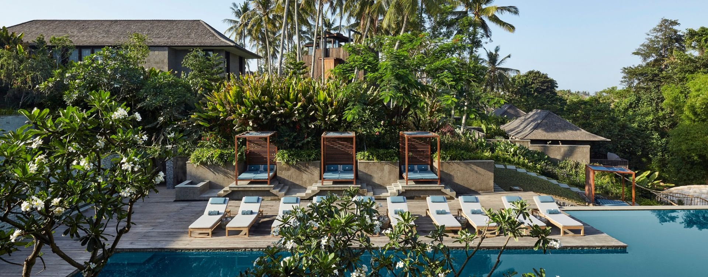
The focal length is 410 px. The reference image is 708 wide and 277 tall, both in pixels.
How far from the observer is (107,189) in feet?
11.3

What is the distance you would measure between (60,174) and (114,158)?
1.15ft

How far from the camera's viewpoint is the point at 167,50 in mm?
22797

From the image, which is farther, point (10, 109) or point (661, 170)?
point (661, 170)

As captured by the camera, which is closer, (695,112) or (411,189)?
(411,189)

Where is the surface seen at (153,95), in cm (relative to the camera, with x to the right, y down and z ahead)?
(-768, -166, 1558)

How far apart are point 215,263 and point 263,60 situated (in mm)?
56272

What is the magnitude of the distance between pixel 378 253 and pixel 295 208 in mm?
1023

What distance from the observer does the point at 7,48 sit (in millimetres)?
15664

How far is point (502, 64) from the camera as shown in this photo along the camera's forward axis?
120ft

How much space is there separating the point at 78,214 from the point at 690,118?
31.8 meters

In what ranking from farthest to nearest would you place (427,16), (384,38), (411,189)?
(427,16)
(384,38)
(411,189)

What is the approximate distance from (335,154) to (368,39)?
5471mm

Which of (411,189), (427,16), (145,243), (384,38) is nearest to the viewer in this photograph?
(145,243)

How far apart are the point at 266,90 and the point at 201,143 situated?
119 inches

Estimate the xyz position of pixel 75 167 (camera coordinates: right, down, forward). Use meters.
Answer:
(-2.00, 0.21, 2.91)

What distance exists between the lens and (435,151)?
14.6m

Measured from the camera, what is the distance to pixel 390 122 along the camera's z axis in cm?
1574

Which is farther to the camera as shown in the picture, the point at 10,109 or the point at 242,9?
the point at 242,9

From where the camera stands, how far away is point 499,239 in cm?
934

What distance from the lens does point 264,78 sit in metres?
15.9

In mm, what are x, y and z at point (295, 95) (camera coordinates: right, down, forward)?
(-2117, -1552, 14852)

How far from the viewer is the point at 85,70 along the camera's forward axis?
50.0 feet
